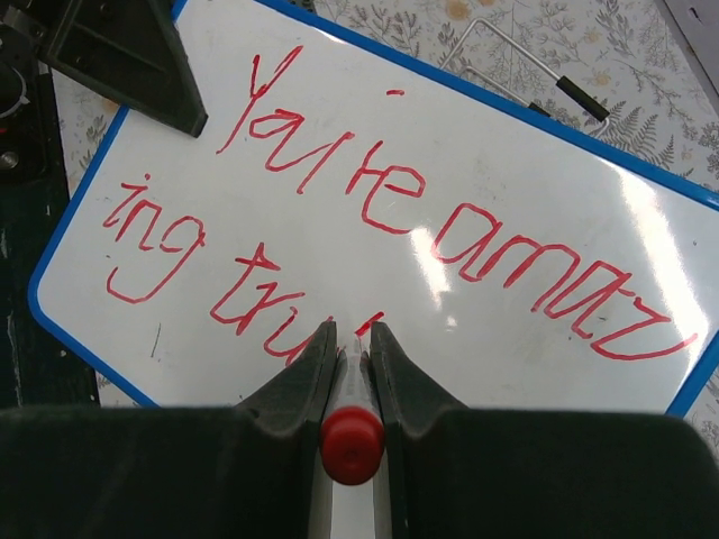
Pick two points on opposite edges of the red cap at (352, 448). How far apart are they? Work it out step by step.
Real size ~ 1.2 cm
Endpoints: (352, 407), (352, 484)
Size in the image = 484 - 407 = 77 px
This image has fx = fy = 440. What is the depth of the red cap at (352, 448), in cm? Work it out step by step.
Depth = focal length * real size / size in the image = 440 * 1.2 / 77 = 6.9 cm
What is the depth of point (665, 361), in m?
0.18
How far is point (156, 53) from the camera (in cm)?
21.5
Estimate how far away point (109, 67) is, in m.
0.22
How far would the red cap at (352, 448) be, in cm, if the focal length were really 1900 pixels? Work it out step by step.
Depth = focal length * real size / size in the image = 1900 * 1.2 / 77 = 29.6 cm
